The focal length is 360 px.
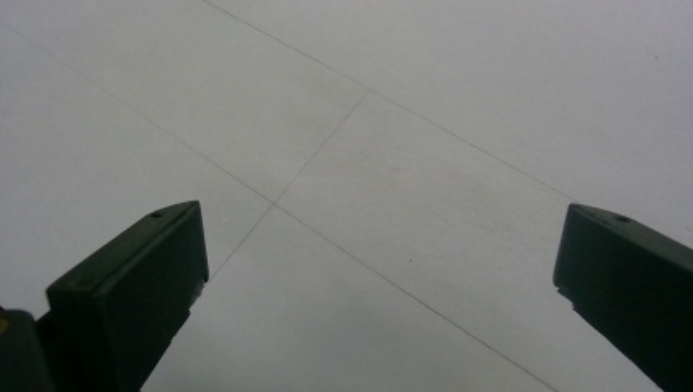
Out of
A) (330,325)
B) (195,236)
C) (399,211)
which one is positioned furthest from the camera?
(399,211)

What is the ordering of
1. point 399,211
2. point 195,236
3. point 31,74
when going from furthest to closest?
point 31,74 > point 399,211 > point 195,236

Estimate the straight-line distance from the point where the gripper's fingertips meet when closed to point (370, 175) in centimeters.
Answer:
8.4

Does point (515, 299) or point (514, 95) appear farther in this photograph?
point (514, 95)

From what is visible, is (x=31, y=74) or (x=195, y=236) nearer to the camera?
(x=195, y=236)

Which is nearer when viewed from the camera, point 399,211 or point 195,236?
point 195,236

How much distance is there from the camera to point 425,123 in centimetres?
20.9

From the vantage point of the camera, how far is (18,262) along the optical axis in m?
0.168

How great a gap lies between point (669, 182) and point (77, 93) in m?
0.345

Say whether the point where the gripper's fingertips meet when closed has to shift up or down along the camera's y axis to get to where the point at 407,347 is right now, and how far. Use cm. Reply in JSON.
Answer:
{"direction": "down", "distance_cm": 6.2}

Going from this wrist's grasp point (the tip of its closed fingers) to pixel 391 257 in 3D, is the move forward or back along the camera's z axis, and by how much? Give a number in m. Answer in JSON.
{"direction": "forward", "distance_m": 0.064}

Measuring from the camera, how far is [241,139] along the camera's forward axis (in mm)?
200

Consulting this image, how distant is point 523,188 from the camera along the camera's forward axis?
19.4 cm

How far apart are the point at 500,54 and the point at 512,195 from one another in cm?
10.2

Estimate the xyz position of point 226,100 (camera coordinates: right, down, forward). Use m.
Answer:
(-0.071, -0.057, 0.211)

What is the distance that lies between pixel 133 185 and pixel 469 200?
7.04 inches

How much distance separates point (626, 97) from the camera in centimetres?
22.3

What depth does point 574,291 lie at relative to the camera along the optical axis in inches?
3.32

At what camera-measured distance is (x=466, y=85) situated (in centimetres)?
22.2

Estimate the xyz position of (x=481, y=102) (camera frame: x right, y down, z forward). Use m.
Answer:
(0.083, -0.057, 0.217)

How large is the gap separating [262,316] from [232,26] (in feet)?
0.612

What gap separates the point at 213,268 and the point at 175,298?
0.097m

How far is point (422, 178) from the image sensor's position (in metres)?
0.195

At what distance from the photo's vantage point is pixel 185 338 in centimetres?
15.8

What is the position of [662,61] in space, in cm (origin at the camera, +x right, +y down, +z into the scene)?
(21.1, -9.0, 23.6)

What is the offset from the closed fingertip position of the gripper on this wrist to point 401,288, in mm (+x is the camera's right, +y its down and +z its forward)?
(18, 38, 58)

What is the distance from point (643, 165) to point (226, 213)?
235 mm
